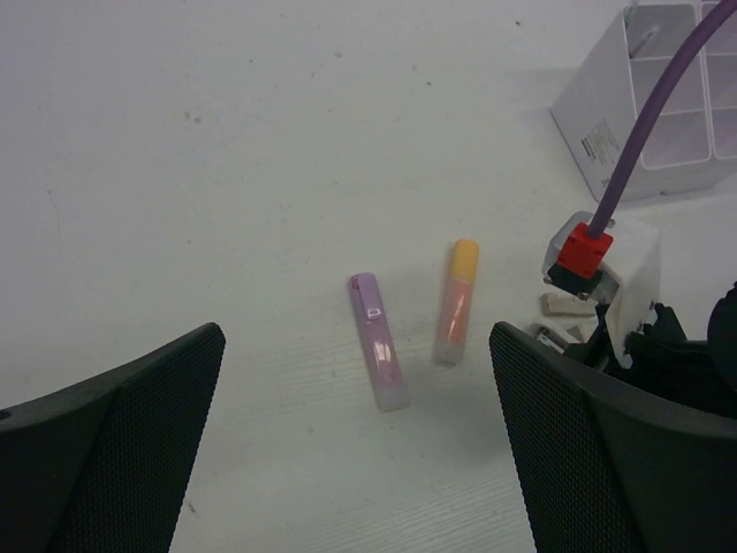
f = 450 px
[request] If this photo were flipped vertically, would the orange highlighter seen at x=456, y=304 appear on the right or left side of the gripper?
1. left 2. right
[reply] 2
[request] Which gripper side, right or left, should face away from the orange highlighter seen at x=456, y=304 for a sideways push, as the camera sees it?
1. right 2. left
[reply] 2
